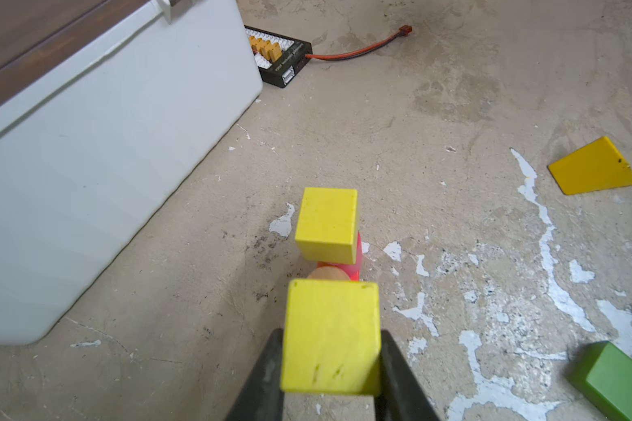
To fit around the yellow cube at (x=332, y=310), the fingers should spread 1.1 in.
